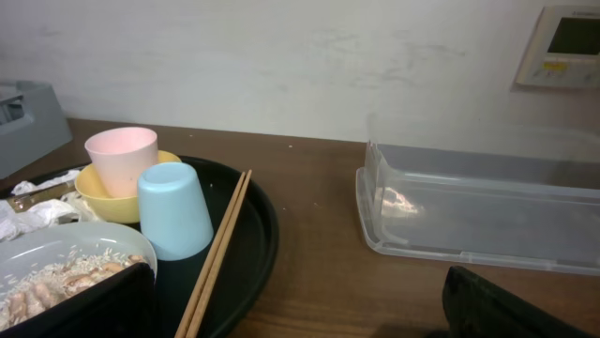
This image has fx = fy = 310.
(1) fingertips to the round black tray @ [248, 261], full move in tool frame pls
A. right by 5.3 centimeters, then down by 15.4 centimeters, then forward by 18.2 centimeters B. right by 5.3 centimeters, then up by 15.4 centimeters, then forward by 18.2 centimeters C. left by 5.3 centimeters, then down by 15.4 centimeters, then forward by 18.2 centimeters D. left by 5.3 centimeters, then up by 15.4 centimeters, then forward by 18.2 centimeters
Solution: C
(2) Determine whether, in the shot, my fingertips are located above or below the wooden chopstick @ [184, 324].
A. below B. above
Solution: B
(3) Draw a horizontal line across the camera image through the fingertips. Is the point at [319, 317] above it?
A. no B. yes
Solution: A
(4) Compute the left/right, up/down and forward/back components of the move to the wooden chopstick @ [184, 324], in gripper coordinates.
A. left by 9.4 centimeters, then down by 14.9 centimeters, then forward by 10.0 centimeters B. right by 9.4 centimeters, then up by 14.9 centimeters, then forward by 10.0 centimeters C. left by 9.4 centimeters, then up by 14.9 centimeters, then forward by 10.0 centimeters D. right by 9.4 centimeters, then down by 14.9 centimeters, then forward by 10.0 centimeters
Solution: A
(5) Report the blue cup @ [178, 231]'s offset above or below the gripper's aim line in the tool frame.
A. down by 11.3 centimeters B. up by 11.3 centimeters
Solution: A
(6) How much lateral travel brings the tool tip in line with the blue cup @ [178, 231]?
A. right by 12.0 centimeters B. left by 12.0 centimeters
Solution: B
